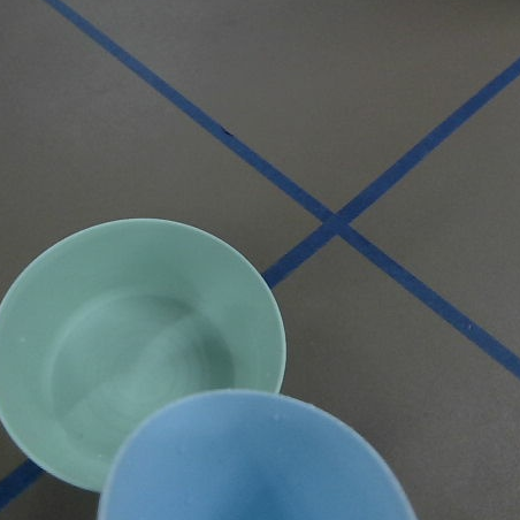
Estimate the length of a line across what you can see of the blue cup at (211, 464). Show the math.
Physical size ≈ 7.2 cm
Opposite edges: (114, 464), (385, 464)
Apparent size = 385 - 114 = 271 px
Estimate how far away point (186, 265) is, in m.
0.260
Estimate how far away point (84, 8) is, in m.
0.412
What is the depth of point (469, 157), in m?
0.337
